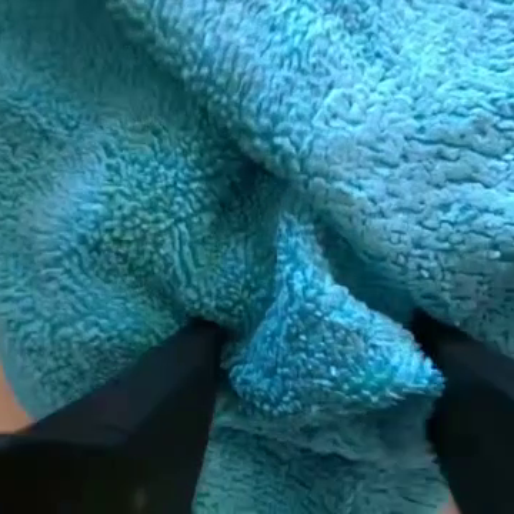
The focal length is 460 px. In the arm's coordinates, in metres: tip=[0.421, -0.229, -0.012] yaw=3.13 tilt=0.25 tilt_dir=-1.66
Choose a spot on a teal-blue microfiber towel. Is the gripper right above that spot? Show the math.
Teal-blue microfiber towel: pixel (286, 169)
Where the gripper would land: (318, 336)
Gap right in the picture ~ -0.008 m
Gap up in the picture ~ 0.038 m
Picture right, in the arm's axes = (cos(yaw), sin(yaw)) = (cos(3.13), sin(3.13)) = (-1.000, 0.012)
Picture up, in the arm's axes = (-sin(yaw), cos(yaw)) = (-0.012, -1.000)
Move = gap right * picture right + gap up * picture up = -0.008 * (-1.000, 0.012) + 0.038 * (-0.012, -1.000) = (0.008, -0.038) m
Goal = tip + move = (0.421, -0.229) + (0.008, -0.038) = (0.429, -0.267) m
Length of the move = sqrt(0.008**2 + (-0.038)**2) = 0.039 m
Lined up (within 0.02 m)? 0.039 >= 0.02, so no
